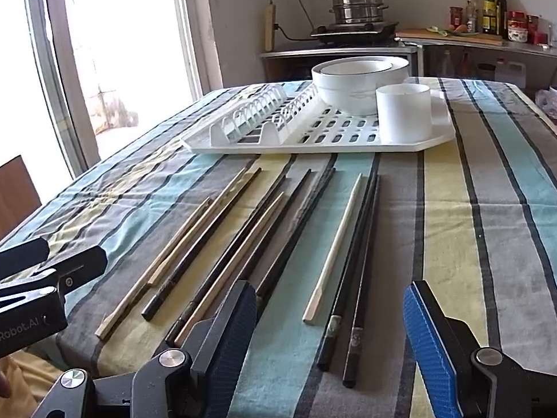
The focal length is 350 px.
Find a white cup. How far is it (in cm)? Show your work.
Position in the image: (404, 105)
Edge pixels: (378, 114), (431, 112)
Apparent size = √((431 − 378)² + (114 − 112)²) = 53 px
Physical size ≈ 6.4 cm
Distance from the camera = focal length × physical size ÷ apparent size = 350 × 6.4 ÷ 53 = 42.3 cm
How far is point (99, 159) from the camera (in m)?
1.023
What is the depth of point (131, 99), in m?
2.890
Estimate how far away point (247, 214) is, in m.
0.335
